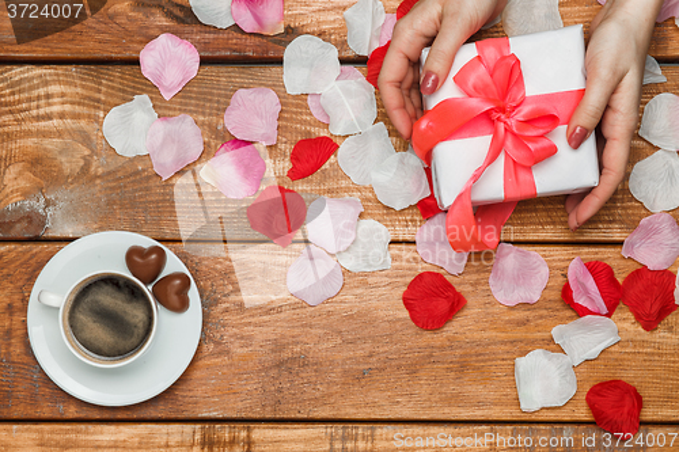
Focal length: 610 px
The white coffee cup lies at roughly 49.1 centimetres from the camera.
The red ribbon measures 11.0 centimetres across.
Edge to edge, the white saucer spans 14.4 centimetres.
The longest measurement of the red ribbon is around 16.6 centimetres.
